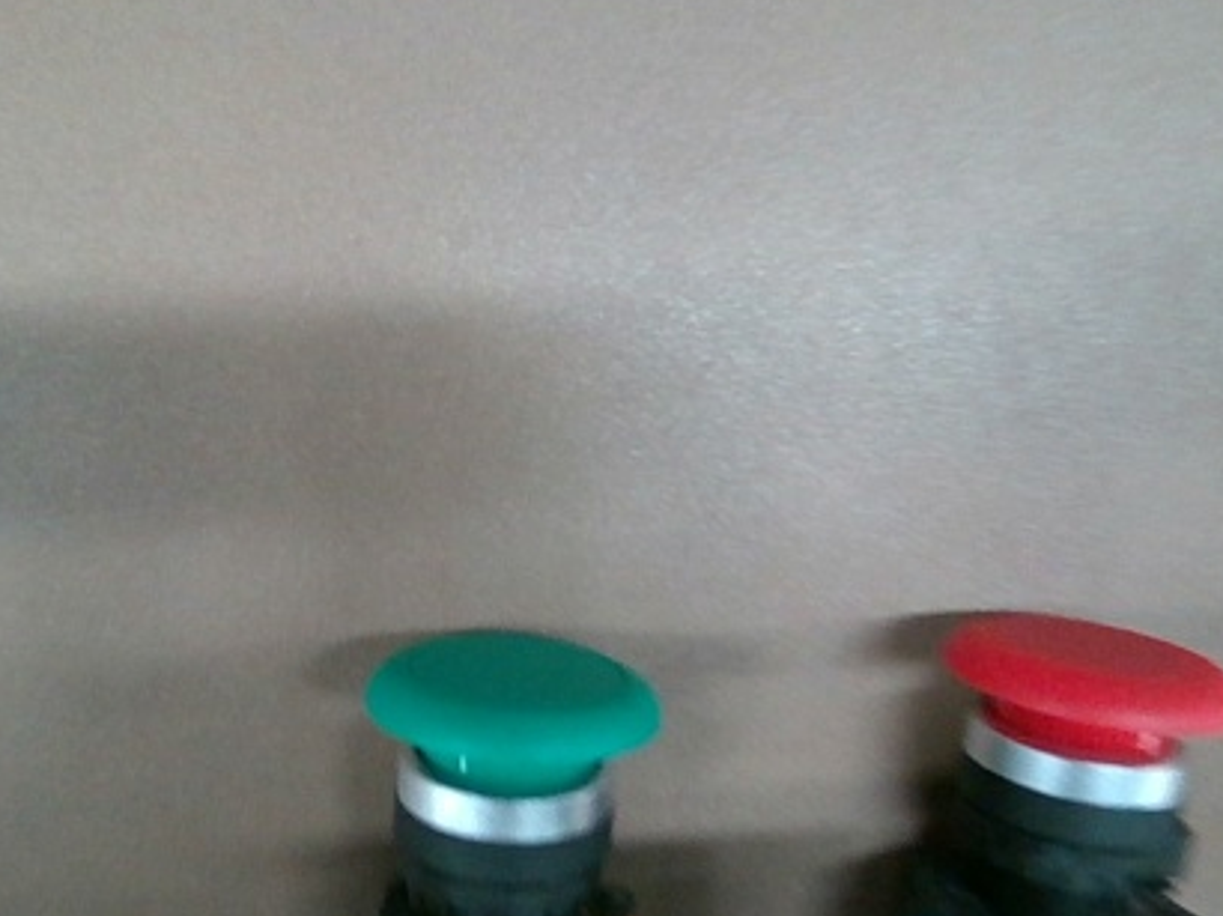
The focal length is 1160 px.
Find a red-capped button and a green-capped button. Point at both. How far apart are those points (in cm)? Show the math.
Red-capped button: pixel (1087, 690), depth ≈ 14.8 cm
Green-capped button: pixel (511, 714), depth ≈ 14.5 cm
Difference in the image plane ≈ 7.4 cm
Depth difference = 14.8 − 14.5 = 0.3 cm
Straight-line distance = √(difference in the image plane² + depth difference²) = √(7.4² + 0.3²) = 7.4 cm
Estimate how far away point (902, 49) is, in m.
0.163
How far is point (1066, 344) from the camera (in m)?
0.170
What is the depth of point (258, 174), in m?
0.159
